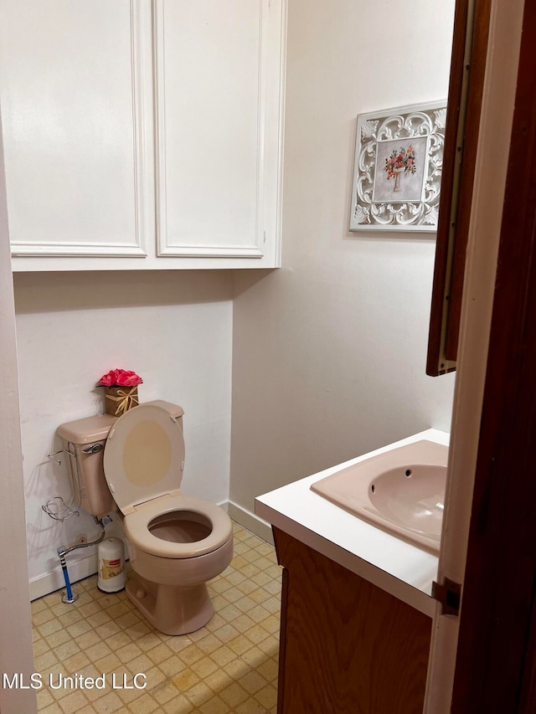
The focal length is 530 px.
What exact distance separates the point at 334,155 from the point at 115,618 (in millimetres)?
1931

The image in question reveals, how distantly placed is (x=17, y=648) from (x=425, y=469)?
106cm

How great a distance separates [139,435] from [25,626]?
106 centimetres

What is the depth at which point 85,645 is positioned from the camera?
73.4 inches

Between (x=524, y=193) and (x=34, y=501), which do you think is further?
(x=34, y=501)

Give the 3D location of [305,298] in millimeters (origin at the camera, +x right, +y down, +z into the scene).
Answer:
(152, -239, 2150)

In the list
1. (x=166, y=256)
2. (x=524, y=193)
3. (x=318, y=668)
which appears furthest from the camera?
(x=166, y=256)

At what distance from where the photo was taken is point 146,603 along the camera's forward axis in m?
2.06

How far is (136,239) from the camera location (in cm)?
178

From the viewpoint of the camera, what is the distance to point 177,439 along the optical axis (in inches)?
85.8

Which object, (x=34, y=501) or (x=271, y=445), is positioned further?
(x=271, y=445)

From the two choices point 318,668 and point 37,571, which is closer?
point 318,668

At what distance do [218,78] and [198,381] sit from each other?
1264 millimetres

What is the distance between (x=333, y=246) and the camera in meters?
2.01

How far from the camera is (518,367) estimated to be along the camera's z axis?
0.47 meters

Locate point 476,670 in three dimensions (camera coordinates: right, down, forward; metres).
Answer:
(0.21, 0.32, 0.54)

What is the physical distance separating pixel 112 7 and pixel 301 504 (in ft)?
5.05

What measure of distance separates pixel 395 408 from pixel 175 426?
0.89m

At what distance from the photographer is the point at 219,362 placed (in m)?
2.54

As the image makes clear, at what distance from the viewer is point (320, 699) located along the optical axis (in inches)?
48.1

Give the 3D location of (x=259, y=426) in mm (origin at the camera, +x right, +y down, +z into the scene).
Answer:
(-41, 327, 2480)

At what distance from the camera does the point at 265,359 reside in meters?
2.38

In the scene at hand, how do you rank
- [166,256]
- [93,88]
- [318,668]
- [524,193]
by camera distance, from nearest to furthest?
1. [524,193]
2. [318,668]
3. [93,88]
4. [166,256]
